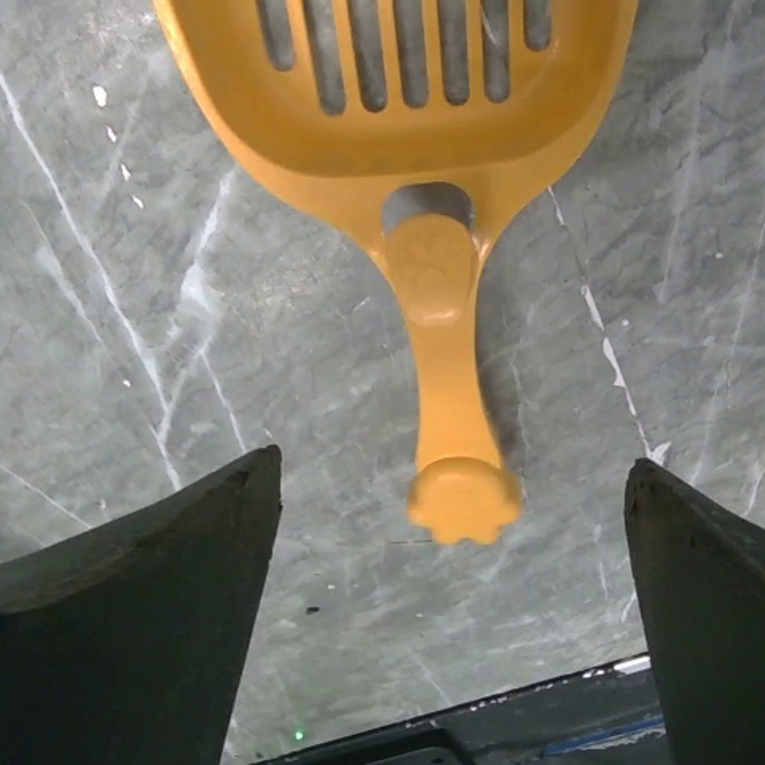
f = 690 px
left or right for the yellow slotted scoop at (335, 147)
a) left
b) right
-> a
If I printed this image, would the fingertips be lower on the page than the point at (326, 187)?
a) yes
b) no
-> a
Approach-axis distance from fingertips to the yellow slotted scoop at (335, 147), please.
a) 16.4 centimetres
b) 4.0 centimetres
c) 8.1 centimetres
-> c
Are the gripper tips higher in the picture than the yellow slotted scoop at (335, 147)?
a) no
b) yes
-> a
